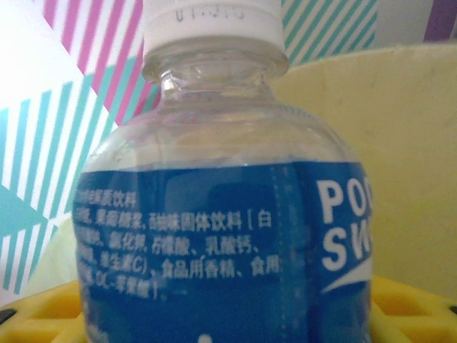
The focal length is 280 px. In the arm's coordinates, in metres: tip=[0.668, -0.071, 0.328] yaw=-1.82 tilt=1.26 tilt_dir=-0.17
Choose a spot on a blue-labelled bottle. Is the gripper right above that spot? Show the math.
Blue-labelled bottle: pixel (221, 236)
Going straight down, the gripper lands at: (229, 278)
Gap right in the image: about 0.010 m (measured in the arm's xy plane; from this camera angle, the point appears left of the landing spot)
Gap up in the image: about -0.016 m (measured in the arm's xy plane; from this camera angle, the point appears above the landing spot)
Image right, in the arm's axes = (cos(yaw), sin(yaw)) = (cos(-1.82), sin(-1.82)) = (-0.247, -0.969)
Image up, in the arm's axes = (-sin(yaw), cos(yaw)) = (0.969, -0.247)
Move = gap right * image right + gap up * image up = 0.010 * (-0.247, -0.969) + (-0.016) * (0.969, -0.247) = (-0.018, -0.006) m
Goal = tip + move = (0.668, -0.071) + (-0.018, -0.006) = (0.650, -0.077) m
Distance to move = sqrt((-0.018)^2 + (-0.006)^2) = 0.019 m
Lined up (within 0.02 m)? 0.019 < 0.02, so yes
